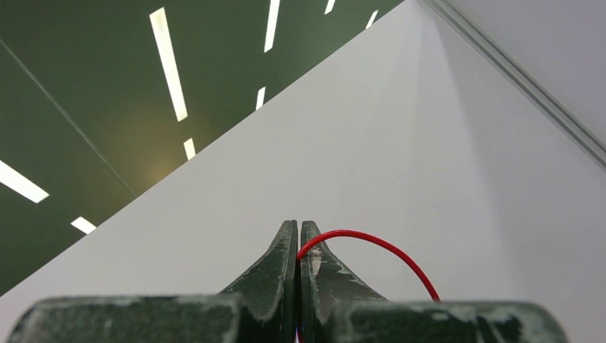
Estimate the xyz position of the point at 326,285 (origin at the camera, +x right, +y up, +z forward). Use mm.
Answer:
(5, -26, 83)

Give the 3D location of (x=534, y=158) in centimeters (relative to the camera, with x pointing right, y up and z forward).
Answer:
(51.5, 2.9, 82.3)

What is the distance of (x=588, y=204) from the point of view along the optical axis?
2.657ft

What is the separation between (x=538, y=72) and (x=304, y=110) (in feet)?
1.798

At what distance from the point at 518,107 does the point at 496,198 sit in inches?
9.50

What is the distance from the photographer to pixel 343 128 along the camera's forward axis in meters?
0.768

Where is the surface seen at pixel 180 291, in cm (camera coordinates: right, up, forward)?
(-20.5, -20.1, 61.6)

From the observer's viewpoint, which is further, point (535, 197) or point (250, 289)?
point (535, 197)

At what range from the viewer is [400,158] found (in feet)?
2.522

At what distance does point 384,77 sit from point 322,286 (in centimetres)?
79.5

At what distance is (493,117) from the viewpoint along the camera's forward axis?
0.839 m

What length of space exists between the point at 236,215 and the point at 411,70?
1.664 ft

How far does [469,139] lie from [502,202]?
15.2cm

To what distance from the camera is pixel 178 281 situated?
24.45 inches

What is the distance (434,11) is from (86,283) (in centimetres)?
93.3

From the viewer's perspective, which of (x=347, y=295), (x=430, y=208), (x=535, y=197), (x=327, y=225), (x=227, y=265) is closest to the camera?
(x=347, y=295)

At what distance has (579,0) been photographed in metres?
0.704

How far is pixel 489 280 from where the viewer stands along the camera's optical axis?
2.351 feet

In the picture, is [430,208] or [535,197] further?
[535,197]

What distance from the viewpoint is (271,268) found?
0.094 metres

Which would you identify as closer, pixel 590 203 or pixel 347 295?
pixel 347 295

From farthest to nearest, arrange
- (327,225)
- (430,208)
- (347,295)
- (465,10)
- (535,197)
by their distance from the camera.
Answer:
(465,10), (535,197), (430,208), (327,225), (347,295)

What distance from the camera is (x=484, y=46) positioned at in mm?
873
